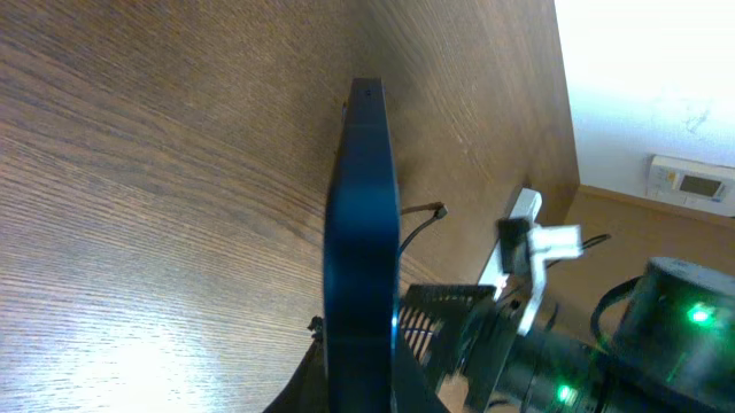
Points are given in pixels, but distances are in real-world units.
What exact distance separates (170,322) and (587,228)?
98.2cm

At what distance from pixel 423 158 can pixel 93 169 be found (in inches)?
10.67

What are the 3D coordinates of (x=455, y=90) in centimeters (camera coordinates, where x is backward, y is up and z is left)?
(-37.5, 11.9, -8.8)

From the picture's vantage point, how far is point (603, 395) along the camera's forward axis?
0.723ft

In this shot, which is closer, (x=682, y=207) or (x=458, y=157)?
(x=458, y=157)

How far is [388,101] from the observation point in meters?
0.30

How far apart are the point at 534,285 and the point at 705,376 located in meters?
0.10

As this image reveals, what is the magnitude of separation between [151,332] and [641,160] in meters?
0.86

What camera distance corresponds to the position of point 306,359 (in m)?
0.07

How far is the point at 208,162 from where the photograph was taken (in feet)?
0.68

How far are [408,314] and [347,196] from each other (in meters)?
0.21

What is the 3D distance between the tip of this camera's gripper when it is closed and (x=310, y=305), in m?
0.22

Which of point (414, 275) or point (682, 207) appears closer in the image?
point (414, 275)

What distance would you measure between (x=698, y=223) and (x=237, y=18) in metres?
1.01

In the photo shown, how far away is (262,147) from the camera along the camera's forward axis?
0.23m

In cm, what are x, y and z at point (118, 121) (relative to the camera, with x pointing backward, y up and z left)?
(-17.0, 4.0, 11.5)

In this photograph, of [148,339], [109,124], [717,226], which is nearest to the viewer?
[109,124]

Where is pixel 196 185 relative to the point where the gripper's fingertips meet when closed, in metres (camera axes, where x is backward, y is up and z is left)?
(-0.111, 0.046, 0.094)

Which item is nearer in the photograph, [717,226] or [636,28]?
[636,28]

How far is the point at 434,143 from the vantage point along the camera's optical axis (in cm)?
37.6

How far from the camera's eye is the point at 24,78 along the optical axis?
14.3 centimetres

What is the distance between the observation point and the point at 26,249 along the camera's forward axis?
0.522 feet

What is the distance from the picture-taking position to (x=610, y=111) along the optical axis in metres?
0.64

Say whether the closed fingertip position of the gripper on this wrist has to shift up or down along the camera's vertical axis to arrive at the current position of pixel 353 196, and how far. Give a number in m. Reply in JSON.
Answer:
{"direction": "up", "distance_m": 0.035}

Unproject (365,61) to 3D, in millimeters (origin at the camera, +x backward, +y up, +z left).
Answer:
(-274, 108, 2)

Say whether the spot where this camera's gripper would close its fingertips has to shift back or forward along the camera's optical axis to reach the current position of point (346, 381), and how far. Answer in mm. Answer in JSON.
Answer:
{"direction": "back", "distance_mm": 31}

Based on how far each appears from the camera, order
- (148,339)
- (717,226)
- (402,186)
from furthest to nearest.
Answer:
(717,226)
(402,186)
(148,339)
